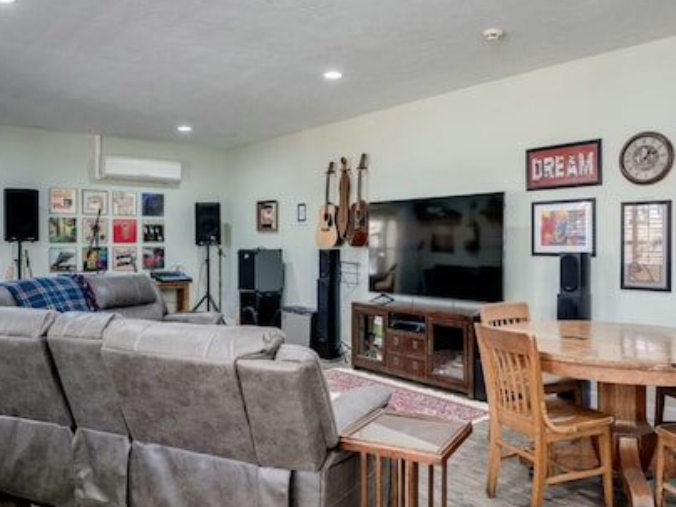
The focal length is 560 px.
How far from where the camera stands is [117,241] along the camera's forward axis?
722cm

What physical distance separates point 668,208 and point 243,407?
3.13 m

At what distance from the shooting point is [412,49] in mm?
3802

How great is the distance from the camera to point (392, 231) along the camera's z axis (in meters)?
5.23

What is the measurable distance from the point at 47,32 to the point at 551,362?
3462mm

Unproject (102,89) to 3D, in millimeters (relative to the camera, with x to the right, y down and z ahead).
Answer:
(-2026, -1416, 4815)

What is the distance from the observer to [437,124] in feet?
16.6

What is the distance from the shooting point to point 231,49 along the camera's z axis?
3815mm

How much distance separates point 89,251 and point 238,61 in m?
4.02

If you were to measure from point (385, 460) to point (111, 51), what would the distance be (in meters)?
3.23

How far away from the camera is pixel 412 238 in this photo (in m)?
5.05

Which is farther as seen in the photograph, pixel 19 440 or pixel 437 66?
pixel 437 66

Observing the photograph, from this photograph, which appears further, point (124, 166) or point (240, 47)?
point (124, 166)

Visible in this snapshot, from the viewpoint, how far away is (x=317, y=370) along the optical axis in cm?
181

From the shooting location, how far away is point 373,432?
6.12 ft

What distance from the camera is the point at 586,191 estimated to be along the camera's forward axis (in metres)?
4.03

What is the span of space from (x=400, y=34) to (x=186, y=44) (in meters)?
1.42

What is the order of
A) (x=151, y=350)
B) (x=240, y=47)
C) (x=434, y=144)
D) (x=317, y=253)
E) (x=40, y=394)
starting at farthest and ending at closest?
1. (x=317, y=253)
2. (x=434, y=144)
3. (x=240, y=47)
4. (x=40, y=394)
5. (x=151, y=350)

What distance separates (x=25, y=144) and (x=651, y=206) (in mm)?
6474

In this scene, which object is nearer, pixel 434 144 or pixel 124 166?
pixel 434 144

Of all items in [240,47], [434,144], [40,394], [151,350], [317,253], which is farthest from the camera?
[317,253]

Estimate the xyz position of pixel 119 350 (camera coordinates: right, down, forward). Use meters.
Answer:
(-0.77, 0.34, 2.00)

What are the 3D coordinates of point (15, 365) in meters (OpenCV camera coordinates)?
(-1.31, 0.46, 2.30)
